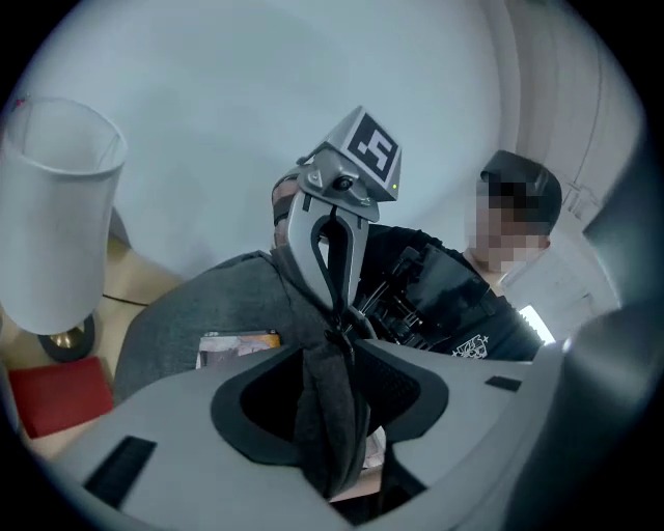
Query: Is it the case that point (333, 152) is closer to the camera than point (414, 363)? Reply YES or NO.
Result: NO
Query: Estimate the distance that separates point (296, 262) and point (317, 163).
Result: approx. 83 millimetres
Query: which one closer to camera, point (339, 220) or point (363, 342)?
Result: point (363, 342)
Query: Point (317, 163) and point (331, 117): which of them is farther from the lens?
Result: point (331, 117)
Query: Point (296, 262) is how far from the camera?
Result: approx. 116 millimetres
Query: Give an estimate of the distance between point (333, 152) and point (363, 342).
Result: approx. 141 millimetres
